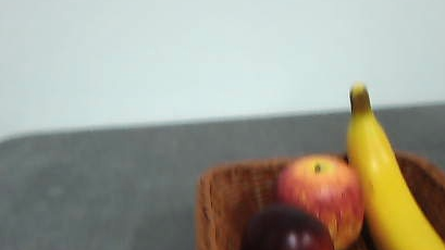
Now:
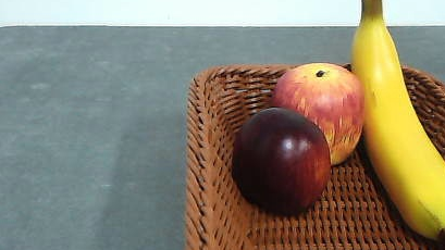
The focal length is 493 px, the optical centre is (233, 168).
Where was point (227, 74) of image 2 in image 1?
[232, 172]
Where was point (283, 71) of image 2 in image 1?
[284, 165]
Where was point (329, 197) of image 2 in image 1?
out of view
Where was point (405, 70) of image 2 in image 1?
[400, 157]
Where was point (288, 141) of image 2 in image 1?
[292, 236]
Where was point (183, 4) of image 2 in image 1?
[188, 102]
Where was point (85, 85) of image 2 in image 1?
[99, 186]
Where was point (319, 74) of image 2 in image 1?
[317, 169]
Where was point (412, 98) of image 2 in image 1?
[410, 184]
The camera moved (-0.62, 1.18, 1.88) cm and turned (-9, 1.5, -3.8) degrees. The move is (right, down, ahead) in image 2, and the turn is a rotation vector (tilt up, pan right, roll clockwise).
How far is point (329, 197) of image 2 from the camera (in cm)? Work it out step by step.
Same point in image 1: out of view, so can't triangulate
Depth by eye ≈ 34.2 cm
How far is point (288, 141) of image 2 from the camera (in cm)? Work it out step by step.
Same point in image 1: (292, 236)
Lens distortion: small
Without the rotation = (292, 236) rotated by (9, -1.5, 3.8) degrees = (276, 161)
Disparity in y = 161 − 141 = 20 px
Pixels from centre = 161 − 168 = -7 px
Depth = (focal length × move down − pixels from centre × move ahead) ÷ disparity = (493 × 1.18 − (-7) × 1.88) ÷ 20 = (581.74 − (-13.16)) ÷ 20 = 594.9 ÷ 20 = 29.7 cm
